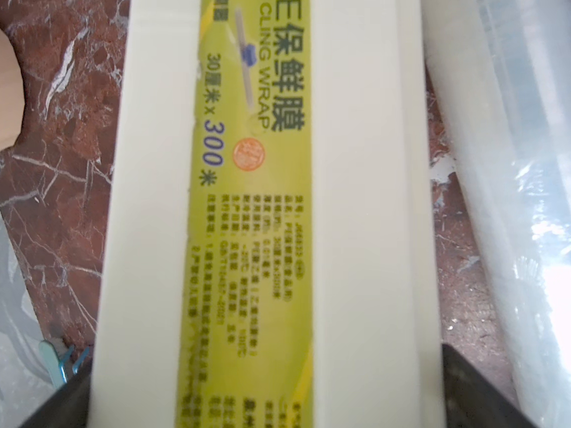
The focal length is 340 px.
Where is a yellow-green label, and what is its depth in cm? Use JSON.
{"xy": [242, 411], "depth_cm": 6.8}
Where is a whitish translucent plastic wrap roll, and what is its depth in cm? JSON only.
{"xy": [505, 42], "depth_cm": 14.1}
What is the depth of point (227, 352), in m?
0.07
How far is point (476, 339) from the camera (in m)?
0.21
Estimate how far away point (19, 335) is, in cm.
50.3
